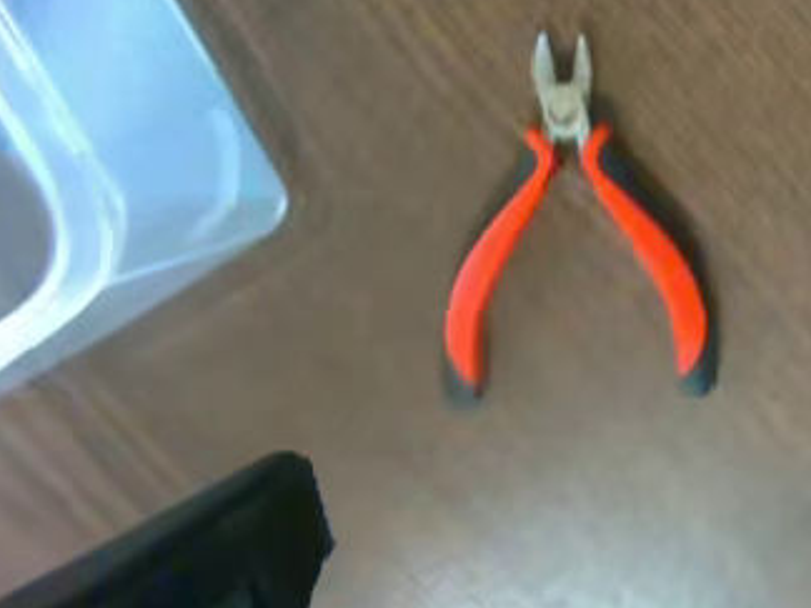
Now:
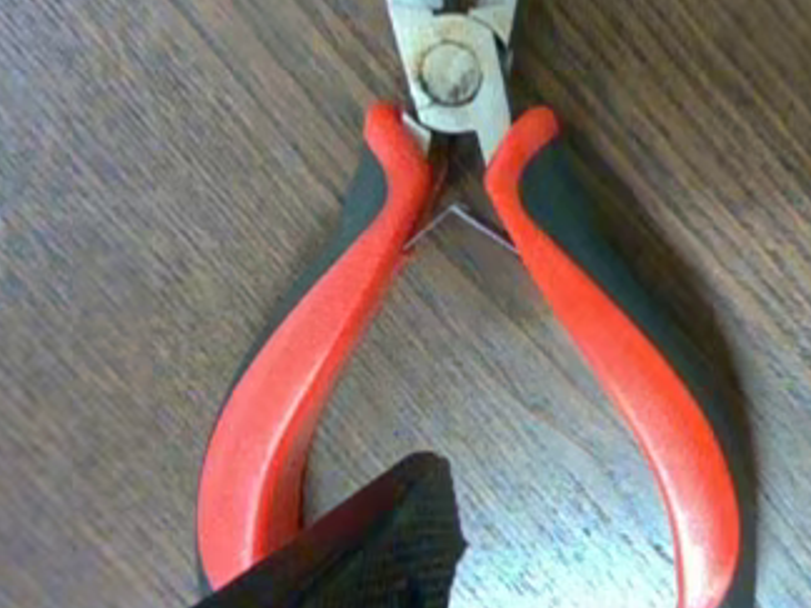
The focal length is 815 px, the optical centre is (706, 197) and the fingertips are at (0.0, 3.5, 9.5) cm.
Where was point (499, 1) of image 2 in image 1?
[583, 77]
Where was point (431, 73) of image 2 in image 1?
[555, 111]
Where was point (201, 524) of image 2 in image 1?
[447, 328]
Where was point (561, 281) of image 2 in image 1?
[617, 201]
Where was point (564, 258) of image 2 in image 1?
[618, 191]
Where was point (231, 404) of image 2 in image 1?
[464, 267]
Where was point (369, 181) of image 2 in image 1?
[525, 160]
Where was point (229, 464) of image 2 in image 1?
[463, 296]
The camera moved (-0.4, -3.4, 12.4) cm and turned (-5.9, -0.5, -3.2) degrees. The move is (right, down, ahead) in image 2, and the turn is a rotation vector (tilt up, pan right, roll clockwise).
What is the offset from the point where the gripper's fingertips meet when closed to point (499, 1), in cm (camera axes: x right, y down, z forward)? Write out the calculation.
Same point in image 1: (583, 77)
Lens distortion: small
Corrected for the turn = (583, 77) rotated by (5.9, 0.5, 3.2) degrees = (597, -17)
Shift in x = 597 - 499 = 98 px
Pixels from centre = 597 - 706 = -109 px
Depth = (focal length · move right - pixels from centre · move ahead) / shift = (815 · (-0.4) - (-109) · 12.4) / 98 = (-326 - (-1351.6)) / 98 = 1025.6 / 98 = 10.5 cm
Right of the camera = (x - centre x) · depth / focal length = (499 - 706) · 10.5 / 815 = -2.7 cm
Down from the camera = (y - centre y) · depth / focal length = (1 - 197) · 10.5 / 815 = -2.5 cm
Offset = (right, down, depth) - fingertips = (-2.7, -2.5, 10.5) - (0.0, 3.5, 9.5) = (-2.7, -6.0, 1.0) cm
Between the fingers? no
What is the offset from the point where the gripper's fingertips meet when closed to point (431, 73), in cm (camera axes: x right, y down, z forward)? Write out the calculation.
Same point in image 1: (555, 111)
Lens distortion: small
Corrected for the turn = (555, 111) rotated by (5.9, 0.5, 3.2) degrees = (567, 17)
Shift in x = 567 - 431 = 136 px
Pixels from centre = 567 - 706 = -139 px
Depth = (focal length · move right - pixels from centre · move ahead) / shift = (815 · (-0.4) - (-139) · 12.4) / 136 = (-326 - (-1723.6)) / 136 = 1397.6 / 136 = 10.3 cm
Right of the camera = (x - centre x) · depth / focal length = (431 - 706) · 10.3 / 815 = -3.5 cm
Down from the camera = (y - centre y) · depth / focal length = (73 - 197) · 10.3 / 815 = -1.6 cm
Offset = (right, down, depth) - fingertips = (-3.5, -1.6, 10.3) - (0.0, 3.5, 9.5) = (-3.5, -5.1, 0.8) cm
Between the fingers? no
